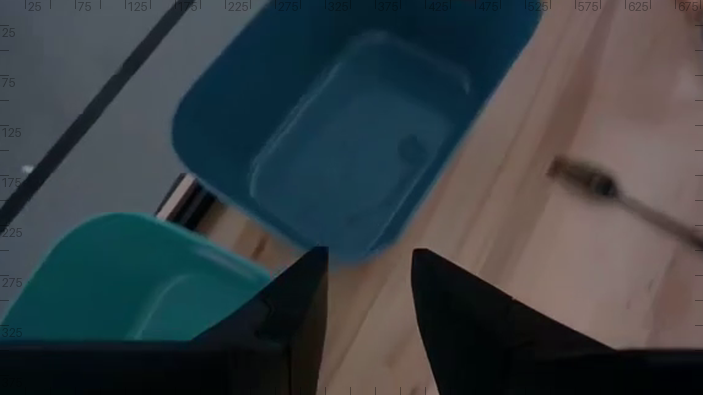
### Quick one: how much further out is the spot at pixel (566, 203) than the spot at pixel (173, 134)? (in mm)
94 mm

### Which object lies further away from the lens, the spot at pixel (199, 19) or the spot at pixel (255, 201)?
The spot at pixel (199, 19)

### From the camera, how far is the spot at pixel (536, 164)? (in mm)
378 mm

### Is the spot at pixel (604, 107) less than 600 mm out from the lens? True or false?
True

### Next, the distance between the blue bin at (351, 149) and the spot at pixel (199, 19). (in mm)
1457 mm

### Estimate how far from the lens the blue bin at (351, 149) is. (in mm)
388 mm

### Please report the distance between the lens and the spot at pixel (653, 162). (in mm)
374 mm

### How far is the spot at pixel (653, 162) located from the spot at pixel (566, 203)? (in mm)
94 mm

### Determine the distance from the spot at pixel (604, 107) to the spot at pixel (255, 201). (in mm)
352 mm

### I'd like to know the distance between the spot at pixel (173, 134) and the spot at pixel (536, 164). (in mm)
316 mm

